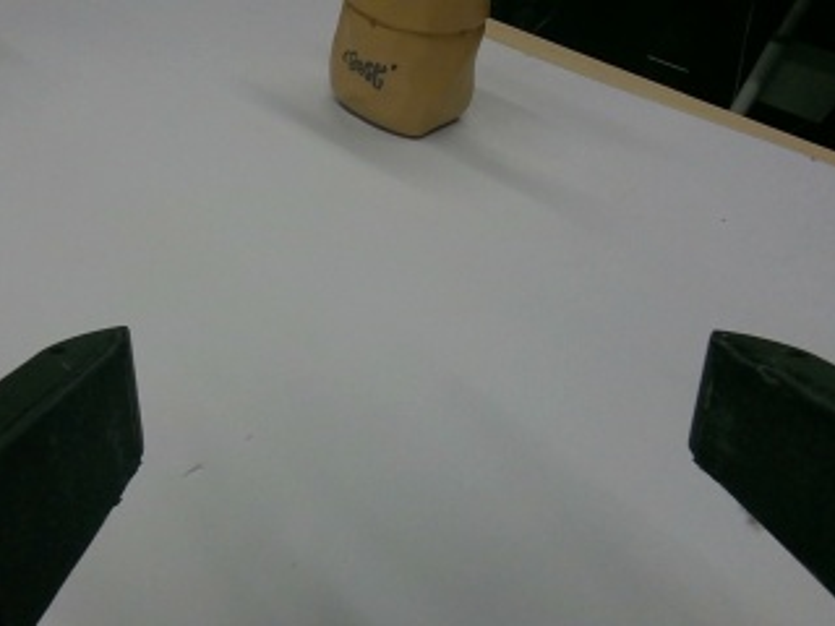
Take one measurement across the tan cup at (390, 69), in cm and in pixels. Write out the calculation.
Physical size ≈ 8.1 cm
Endpoints: (330, 69), (473, 69)
Size in the image = 473 − 330 = 143 px
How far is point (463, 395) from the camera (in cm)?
19.6
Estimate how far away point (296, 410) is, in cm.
18.6
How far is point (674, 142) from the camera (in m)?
0.344
